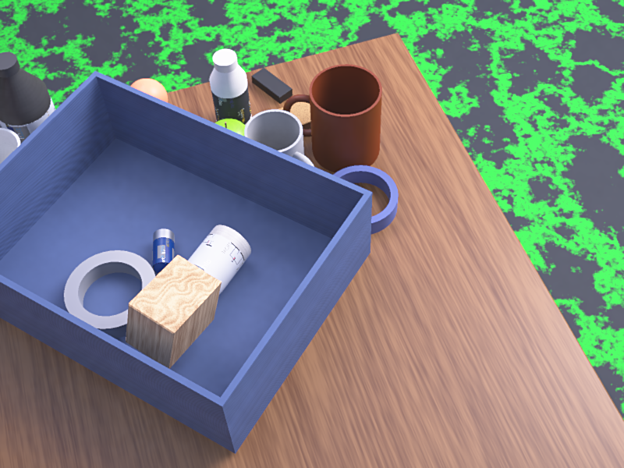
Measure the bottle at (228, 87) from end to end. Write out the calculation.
Actual span ≈ 9.6 cm
Edges: (223, 49), (233, 118)
Span in pixels = √((233 − 223)² + (118 − 49)²) = 70 px
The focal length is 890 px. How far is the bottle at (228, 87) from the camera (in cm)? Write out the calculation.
Depth = focal length × actual span / span in pixels = 890 × 9.6 / 70 = 122.1 cm
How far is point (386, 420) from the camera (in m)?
0.967
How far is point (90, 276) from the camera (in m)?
1.071
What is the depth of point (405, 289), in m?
1.063
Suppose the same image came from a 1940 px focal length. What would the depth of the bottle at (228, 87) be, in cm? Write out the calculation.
Depth = focal length × actual span / span in pixels = 1940 × 9.6 / 70 = 266.1 cm
